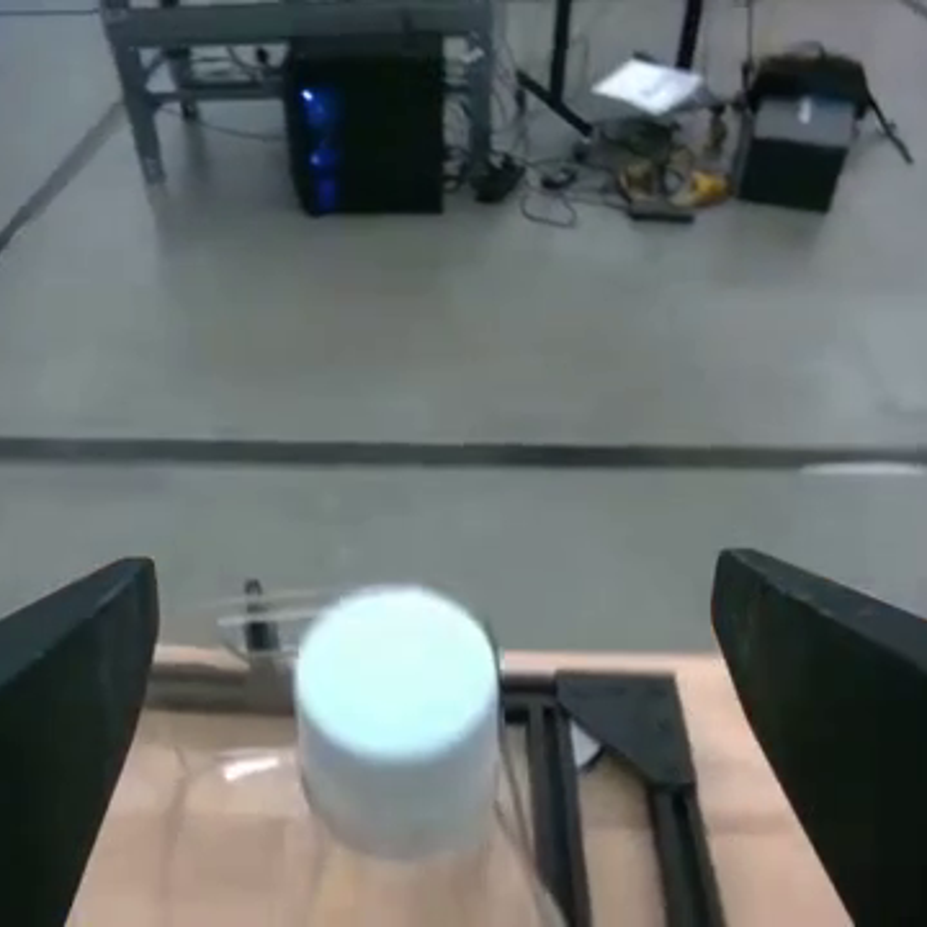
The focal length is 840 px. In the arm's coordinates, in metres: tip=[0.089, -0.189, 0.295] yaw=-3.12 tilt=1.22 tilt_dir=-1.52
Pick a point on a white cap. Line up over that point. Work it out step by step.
White cap: at (395, 660)
Spot straight below the gripper: (459, 672)
Offset right in the picture ≈ -0.009 m
Offset up in the picture ≈ 0.003 m
Picture right, in the arm's axes = (cos(yaw), sin(yaw)) = (cos(-3.12), sin(-3.12)) = (-1.000, -0.022)
Picture up, in the arm's axes = (-sin(yaw), cos(yaw)) = (0.022, -1.000)
Move = offset right × picture right + offset up × picture up = -0.009 × (-1.000, -0.022) + 0.003 × (0.022, -1.000) = (0.009, -0.003) m
Goal = tip + move = (0.089, -0.189) + (0.009, -0.003) = (0.098, -0.192) m
Length of the move = √(0.009² + (-0.003)²) = 0.009 m
Already lined up (within 0.02 m)? 0.009 < 0.02, so yes
